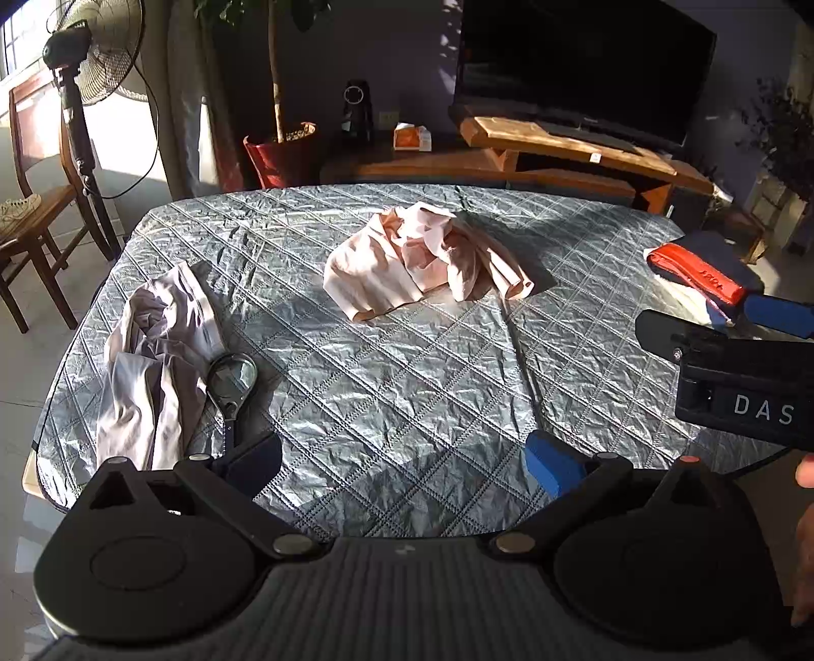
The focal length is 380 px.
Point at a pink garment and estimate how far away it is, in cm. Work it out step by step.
Location: (405, 253)
Opposite edges: (324, 270), (502, 245)
Size in the image = sqrt((502 - 324)**2 + (270 - 245)**2) = 180 px
Real size ~ 20.8 cm
Depth = focal length * real size / size in the image = 380 * 20.8 / 180 = 43.9 cm
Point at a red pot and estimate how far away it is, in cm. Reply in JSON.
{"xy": [289, 163], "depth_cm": 82.0}
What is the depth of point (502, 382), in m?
0.33
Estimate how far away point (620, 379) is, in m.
0.34
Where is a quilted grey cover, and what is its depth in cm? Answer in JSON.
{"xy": [402, 418], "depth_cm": 30.7}
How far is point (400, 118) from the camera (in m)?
1.03
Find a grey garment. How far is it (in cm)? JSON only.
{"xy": [165, 340], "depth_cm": 32.2}
